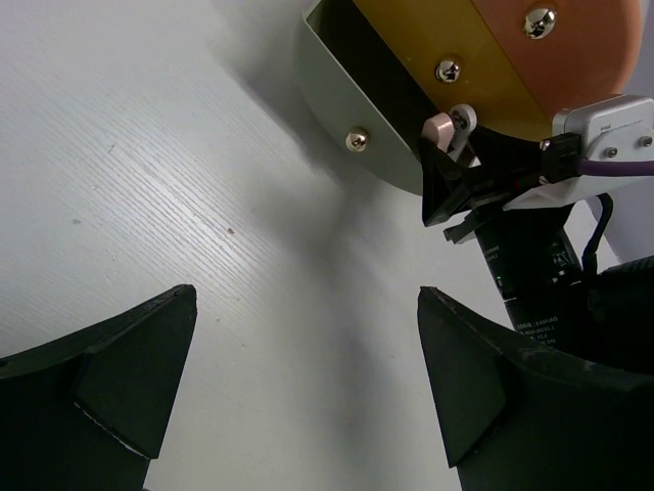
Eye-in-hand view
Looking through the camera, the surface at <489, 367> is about 0.085m away.
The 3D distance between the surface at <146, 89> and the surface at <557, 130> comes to 0.302m.
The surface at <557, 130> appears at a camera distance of 0.218m.
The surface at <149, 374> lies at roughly 0.111m from the camera.
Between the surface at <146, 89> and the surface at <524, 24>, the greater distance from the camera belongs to the surface at <146, 89>.
